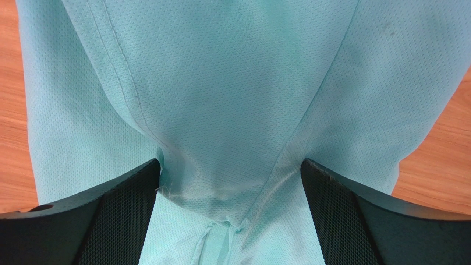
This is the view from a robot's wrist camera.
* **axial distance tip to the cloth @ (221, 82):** 20 mm
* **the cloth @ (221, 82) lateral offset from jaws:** Left: 5 mm
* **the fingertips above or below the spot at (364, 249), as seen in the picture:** Above
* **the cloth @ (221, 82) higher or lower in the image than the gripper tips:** Higher
